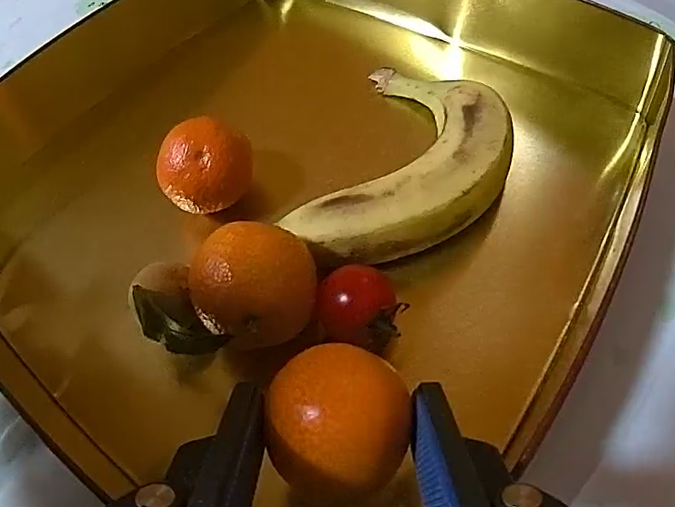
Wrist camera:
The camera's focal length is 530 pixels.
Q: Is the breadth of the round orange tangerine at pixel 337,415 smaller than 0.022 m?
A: no
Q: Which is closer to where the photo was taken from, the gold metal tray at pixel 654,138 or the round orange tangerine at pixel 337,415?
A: Of the gold metal tray at pixel 654,138 and the round orange tangerine at pixel 337,415, the camera is closer to the round orange tangerine.
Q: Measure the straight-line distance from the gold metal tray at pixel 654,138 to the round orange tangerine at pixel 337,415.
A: Measured point to point, the gold metal tray at pixel 654,138 and the round orange tangerine at pixel 337,415 are 143 mm apart.
